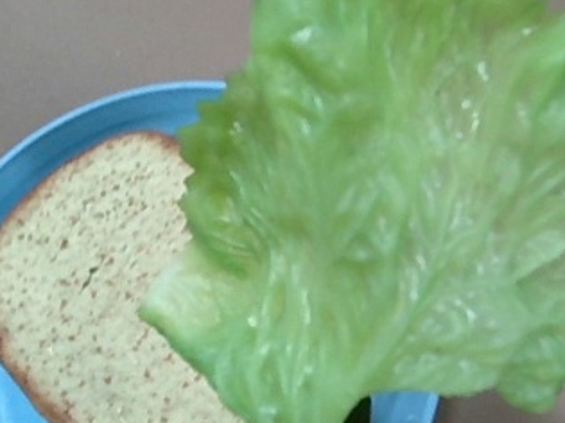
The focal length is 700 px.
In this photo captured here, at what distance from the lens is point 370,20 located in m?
0.128

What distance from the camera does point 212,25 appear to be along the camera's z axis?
330 mm

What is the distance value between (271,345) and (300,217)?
27 millimetres

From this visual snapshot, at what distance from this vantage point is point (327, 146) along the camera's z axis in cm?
12.9

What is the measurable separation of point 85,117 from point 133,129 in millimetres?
19

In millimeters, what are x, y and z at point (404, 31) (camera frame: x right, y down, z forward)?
(23, -34, 127)

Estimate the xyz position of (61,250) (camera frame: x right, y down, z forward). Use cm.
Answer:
(-8.1, 1.4, 27.3)

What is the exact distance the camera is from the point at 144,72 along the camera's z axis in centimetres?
32.5

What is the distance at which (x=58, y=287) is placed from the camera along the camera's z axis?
0.268 meters

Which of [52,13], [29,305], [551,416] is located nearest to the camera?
[551,416]

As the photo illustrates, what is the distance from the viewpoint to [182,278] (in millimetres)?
154

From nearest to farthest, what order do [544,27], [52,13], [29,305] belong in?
[544,27], [29,305], [52,13]

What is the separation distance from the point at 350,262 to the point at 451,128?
32mm

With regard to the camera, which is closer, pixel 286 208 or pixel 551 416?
pixel 286 208

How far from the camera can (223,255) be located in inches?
5.82

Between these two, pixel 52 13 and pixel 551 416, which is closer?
pixel 551 416

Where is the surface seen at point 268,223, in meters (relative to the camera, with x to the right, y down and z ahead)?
(-0.002, 0.002, 0.138)

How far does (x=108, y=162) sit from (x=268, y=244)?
0.530 ft

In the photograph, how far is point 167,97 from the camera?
0.291 m

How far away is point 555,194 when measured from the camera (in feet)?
0.414

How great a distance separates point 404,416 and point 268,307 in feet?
0.382

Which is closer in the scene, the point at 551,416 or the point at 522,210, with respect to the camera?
the point at 522,210

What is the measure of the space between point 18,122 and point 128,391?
0.141 meters
